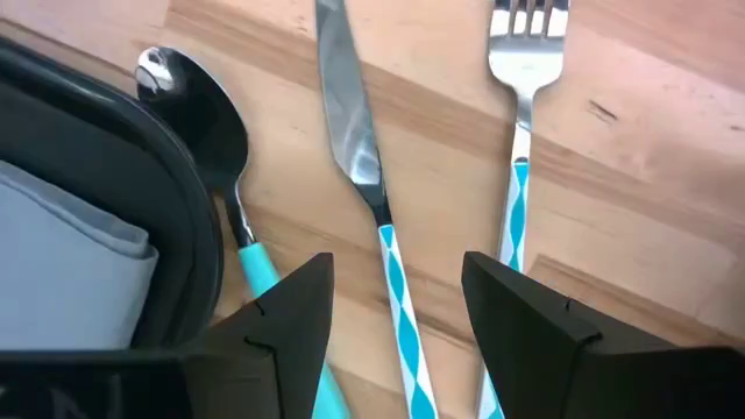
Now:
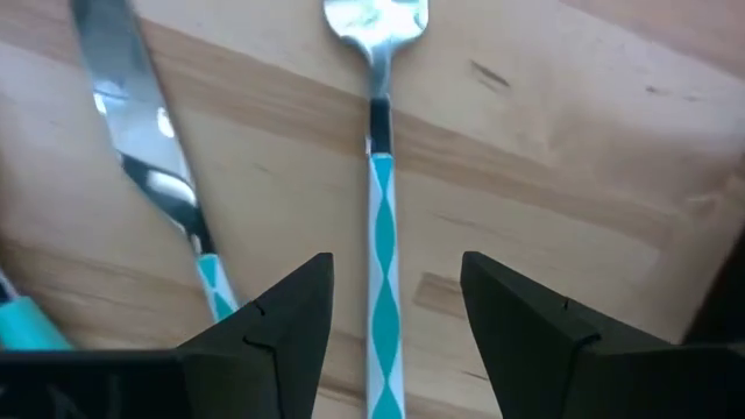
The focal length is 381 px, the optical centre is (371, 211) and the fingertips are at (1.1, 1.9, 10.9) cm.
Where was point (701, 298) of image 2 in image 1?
out of view
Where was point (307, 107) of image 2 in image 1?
[468, 127]
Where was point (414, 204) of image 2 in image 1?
[538, 201]
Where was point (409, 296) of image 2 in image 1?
[526, 270]
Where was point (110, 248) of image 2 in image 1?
[316, 215]
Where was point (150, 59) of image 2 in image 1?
[363, 88]
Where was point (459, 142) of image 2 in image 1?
[574, 158]
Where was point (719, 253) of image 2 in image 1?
out of view
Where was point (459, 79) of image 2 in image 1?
[580, 113]
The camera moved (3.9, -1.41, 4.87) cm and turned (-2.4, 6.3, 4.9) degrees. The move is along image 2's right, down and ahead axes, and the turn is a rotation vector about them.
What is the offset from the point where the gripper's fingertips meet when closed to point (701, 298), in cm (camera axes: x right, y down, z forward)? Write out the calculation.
In image 1: out of view, so can't triangulate
Estimated depth ≈ 12.8 cm
Right of the camera ≈ 11.3 cm
Down from the camera ≈ 3.0 cm
From the fingertips = (right, down, depth) - fingertips = (11.3, 3.0, 12.8) - (1.1, 1.9, 10.9) = (10.2, 1.1, 1.9) cm
Would closing now pinch that exact spot? no
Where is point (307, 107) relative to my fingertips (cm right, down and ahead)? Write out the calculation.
In image 1: (468, 127)
Lens distortion: small
With the camera's turn undone = (468, 127) rotated by (2.4, -6.3, -4.9) degrees = (417, 106)
Disparity in x = 417 - 307 = 110 px
Pixels from centre = 417 - 371 = 46 px
Depth = (focal length × move right - pixels from centre × move ahead) / disparity = (381 × 3.9 - 46 × 4.87) / 110 = (1485.9 - 224.02) / 110 = 1261.88 / 110 = 11.5 cm
Right of the camera = (x - centre x) × depth / focal length = (307 - 371) × 11.5 / 381 = -1.9 cm
Down from the camera = (y - centre y) × depth / focal length = (107 - 211) × 11.5 / 381 = -3.1 cm
From the fingertips = (right, down, depth) - fingertips = (-1.9, -3.1, 11.5) - (1.1, 1.9, 10.9) = (-3.0, -5.0, 0.6) cm
Would closing now pinch that exact spot? no
